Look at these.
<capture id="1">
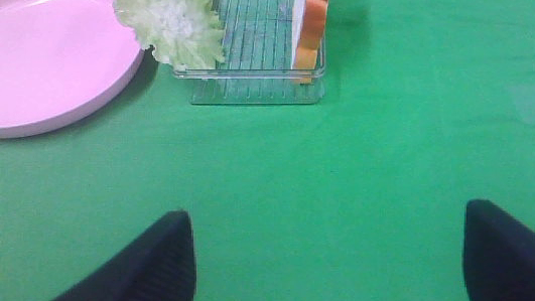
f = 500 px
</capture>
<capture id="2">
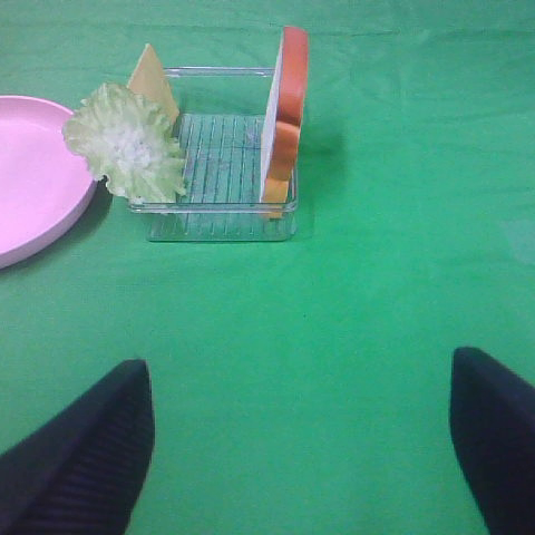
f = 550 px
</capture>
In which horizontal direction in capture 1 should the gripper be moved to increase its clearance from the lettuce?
right
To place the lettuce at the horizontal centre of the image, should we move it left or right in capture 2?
right
